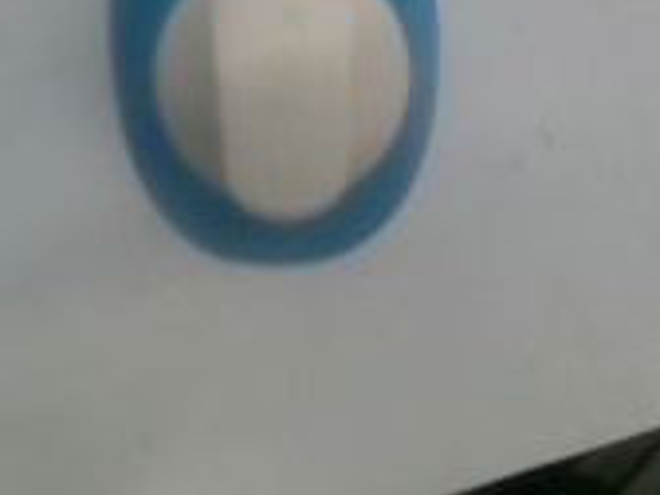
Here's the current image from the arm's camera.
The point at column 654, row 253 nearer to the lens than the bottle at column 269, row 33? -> No.
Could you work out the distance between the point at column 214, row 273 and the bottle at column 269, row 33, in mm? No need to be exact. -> 213 millimetres.
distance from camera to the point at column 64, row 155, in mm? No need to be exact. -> 290 millimetres.
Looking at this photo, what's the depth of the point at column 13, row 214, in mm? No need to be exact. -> 293 millimetres.
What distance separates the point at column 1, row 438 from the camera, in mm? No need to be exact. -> 315 millimetres.
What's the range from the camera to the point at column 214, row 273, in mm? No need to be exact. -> 308 millimetres.
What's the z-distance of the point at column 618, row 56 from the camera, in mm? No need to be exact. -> 304 millimetres.
